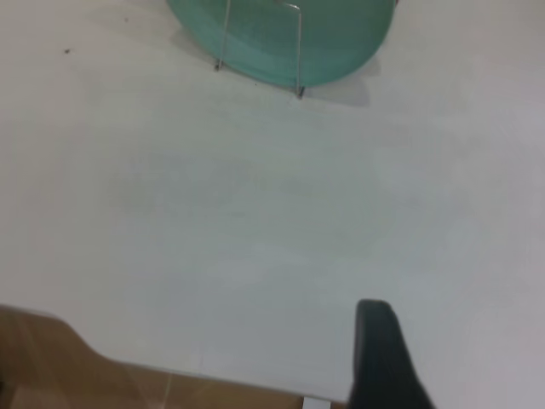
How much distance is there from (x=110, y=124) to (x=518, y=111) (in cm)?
38.8

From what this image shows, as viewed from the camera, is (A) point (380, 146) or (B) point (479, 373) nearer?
(B) point (479, 373)

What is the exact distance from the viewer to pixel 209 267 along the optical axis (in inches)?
16.71

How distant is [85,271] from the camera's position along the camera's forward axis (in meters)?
0.416

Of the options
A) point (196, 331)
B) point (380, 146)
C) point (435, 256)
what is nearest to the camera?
point (196, 331)

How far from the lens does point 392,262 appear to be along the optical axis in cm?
43.7

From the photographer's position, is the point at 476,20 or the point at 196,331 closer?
the point at 196,331

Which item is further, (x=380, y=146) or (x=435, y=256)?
(x=380, y=146)

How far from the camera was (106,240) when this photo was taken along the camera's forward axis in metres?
0.428

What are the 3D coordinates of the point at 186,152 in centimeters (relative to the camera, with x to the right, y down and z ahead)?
(-7.4, -5.1, 46.6)

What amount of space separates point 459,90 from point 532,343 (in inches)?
9.65

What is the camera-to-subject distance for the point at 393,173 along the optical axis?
0.472 m

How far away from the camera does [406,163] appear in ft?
1.566

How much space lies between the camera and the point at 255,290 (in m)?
0.420

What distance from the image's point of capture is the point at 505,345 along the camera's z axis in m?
0.417

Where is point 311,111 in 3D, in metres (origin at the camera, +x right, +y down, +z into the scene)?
(0.041, -0.093, 0.492)

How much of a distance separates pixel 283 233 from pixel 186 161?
0.354 feet

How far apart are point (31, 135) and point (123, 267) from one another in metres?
0.150

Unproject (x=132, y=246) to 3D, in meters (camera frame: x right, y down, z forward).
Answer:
(-0.111, 0.031, 0.427)

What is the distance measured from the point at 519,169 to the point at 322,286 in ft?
0.722

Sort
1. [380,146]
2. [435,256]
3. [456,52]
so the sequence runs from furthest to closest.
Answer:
[456,52] → [380,146] → [435,256]

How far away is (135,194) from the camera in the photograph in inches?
17.55
